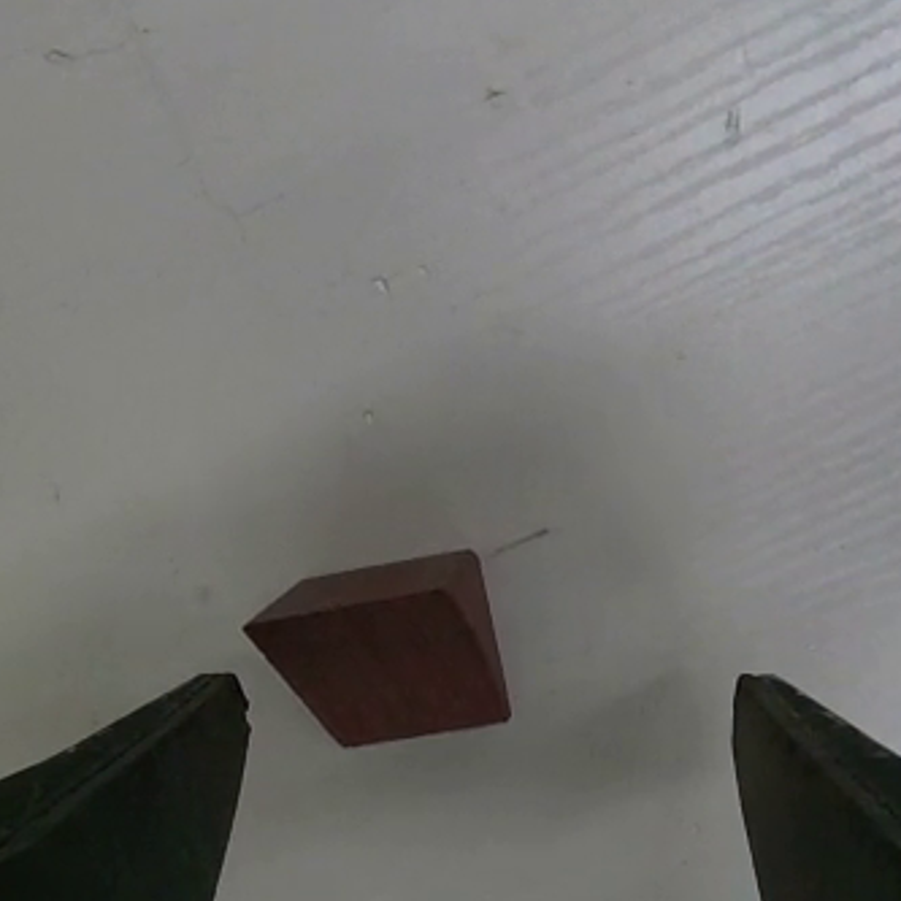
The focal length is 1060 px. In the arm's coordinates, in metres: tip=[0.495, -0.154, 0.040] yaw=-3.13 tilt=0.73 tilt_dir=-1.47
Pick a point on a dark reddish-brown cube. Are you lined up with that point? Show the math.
Dark reddish-brown cube: at (382, 650)
Spot straight below the gripper: (488, 677)
Gap right in the image ≈ -0.015 m
Gap up in the image ≈ 0.005 m
Image right, in the arm's axes = (cos(yaw), sin(yaw)) = (cos(-3.13), sin(-3.13)) = (-1.000, -0.012)
Image up, in the arm's axes = (-sin(yaw), cos(yaw)) = (0.012, -1.000)
Move = gap right × image right + gap up × image up = -0.015 × (-1.000, -0.012) + 0.005 × (0.012, -1.000) = (0.015, -0.005) m
Goal = tip + move = (0.495, -0.154) + (0.015, -0.005) = (0.510, -0.159) m
Distance to move = √(0.015² + (-0.005)²) = 0.016 m
Lined up (within 0.02 m)? 0.016 < 0.02, so yes
